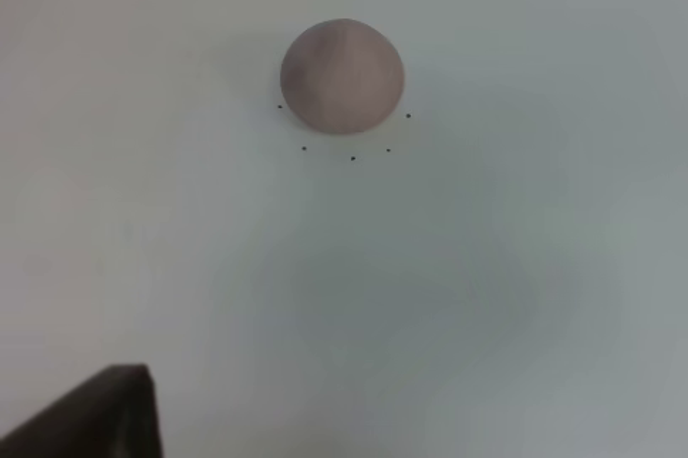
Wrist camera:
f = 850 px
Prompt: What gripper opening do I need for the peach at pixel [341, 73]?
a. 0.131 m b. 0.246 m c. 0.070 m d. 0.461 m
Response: c

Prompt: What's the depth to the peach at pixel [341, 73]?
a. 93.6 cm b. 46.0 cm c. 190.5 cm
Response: b

